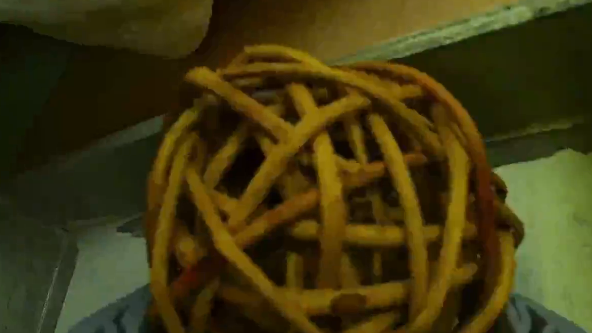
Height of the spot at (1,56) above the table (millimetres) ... 39
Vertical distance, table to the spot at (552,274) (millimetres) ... 0
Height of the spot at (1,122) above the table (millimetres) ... 21
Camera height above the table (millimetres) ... 135
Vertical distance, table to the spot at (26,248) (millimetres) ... 24
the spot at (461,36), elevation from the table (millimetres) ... 42
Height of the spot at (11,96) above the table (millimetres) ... 23
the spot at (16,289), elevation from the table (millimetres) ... 22
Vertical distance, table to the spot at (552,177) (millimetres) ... 0
